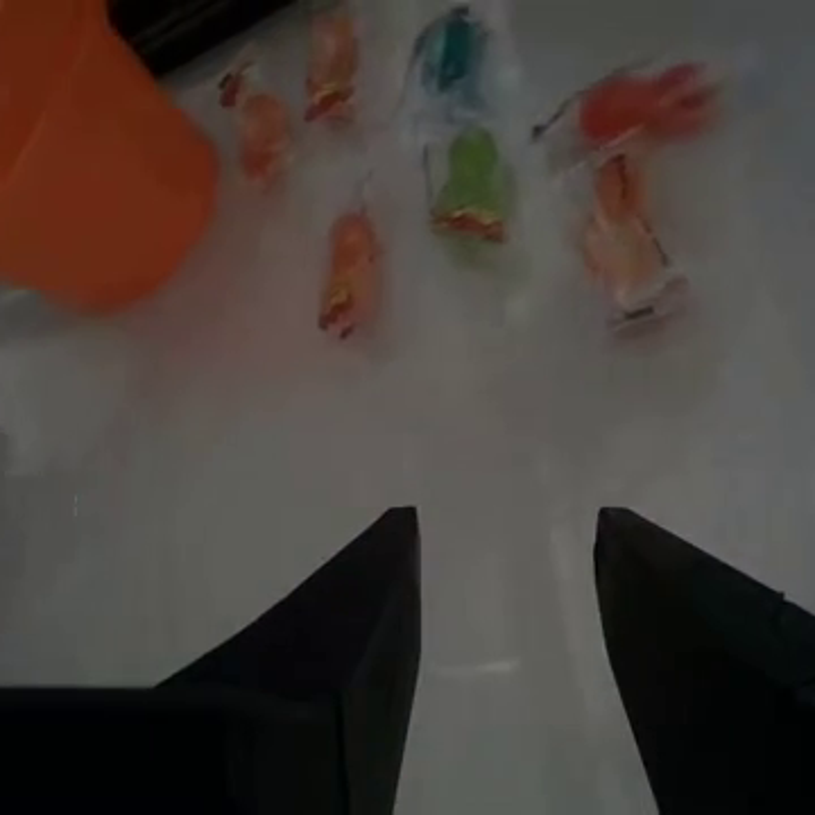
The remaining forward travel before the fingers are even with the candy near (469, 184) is 7.5 in.
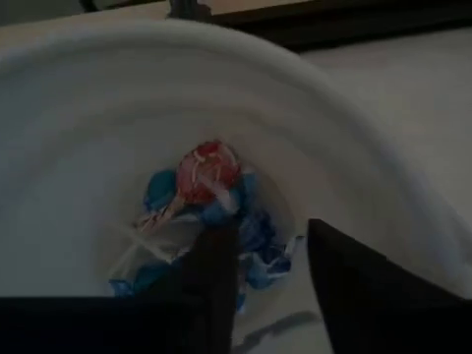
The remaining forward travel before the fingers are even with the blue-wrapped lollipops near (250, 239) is 1.8 in.
